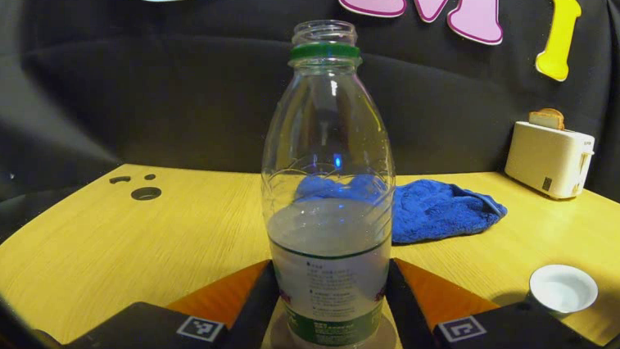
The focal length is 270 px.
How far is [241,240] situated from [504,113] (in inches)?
24.13

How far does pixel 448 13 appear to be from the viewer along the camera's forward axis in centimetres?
33.7

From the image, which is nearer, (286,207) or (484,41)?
(286,207)

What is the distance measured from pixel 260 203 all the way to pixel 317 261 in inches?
12.22

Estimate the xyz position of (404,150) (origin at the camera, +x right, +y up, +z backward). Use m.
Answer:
(0.187, 0.052, -0.503)

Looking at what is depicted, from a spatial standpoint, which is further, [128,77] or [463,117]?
[463,117]

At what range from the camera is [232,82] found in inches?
15.32

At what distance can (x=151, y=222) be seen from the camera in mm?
308

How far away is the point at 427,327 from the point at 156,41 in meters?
0.501

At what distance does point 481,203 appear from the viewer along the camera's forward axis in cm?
32.6

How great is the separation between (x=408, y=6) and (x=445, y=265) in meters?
0.440

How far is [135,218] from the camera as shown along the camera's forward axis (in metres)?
0.310

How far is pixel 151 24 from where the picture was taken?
1.024ft

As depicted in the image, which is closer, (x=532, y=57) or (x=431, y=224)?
(x=431, y=224)

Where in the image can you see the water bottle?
(328, 188)

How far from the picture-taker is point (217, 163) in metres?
0.479

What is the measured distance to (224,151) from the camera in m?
0.464

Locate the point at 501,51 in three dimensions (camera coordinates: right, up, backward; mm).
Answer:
(399, 280, -385)

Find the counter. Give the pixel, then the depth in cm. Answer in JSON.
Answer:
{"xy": [129, 245], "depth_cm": 25.2}
